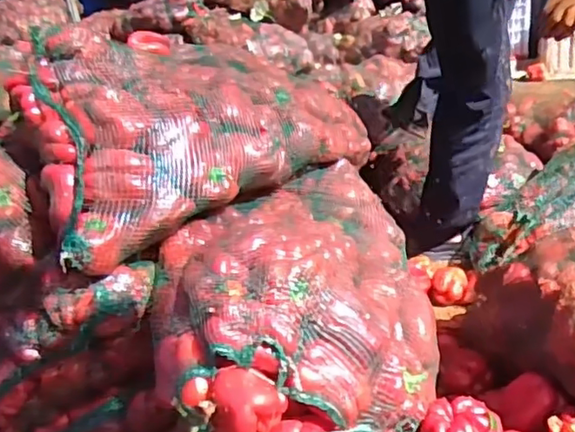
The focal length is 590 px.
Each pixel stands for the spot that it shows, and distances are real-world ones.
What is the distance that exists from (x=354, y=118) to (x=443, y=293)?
0.495m

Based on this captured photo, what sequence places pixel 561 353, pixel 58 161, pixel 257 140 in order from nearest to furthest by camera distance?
1. pixel 561 353
2. pixel 58 161
3. pixel 257 140

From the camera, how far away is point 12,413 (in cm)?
91.7

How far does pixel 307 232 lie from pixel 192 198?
0.182 metres

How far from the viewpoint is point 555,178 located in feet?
5.358

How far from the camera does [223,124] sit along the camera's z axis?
978 millimetres

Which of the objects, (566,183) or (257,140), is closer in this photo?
(257,140)

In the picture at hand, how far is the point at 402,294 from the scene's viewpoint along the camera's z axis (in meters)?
0.862

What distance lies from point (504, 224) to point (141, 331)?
1.069 metres

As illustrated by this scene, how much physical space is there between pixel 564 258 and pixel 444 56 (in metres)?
0.699

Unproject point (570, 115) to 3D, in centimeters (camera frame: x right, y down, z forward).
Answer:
(103.4, -36.8, 214.7)

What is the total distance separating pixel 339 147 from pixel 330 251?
441mm

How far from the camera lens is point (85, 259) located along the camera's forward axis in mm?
836

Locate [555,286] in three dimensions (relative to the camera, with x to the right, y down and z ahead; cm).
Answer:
(40.7, 10.6, 89.1)

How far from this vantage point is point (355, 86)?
224.1cm

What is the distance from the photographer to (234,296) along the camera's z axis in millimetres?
723

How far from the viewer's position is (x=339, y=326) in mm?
735

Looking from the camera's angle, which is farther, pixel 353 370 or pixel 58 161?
pixel 58 161

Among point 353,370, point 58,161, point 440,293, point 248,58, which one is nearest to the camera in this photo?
point 353,370

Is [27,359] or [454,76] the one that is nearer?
[27,359]

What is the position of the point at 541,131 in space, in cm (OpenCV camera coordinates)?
(93.5, -30.9, 216.3)

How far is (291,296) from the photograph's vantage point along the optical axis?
2.385ft

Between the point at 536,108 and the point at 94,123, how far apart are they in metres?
1.925
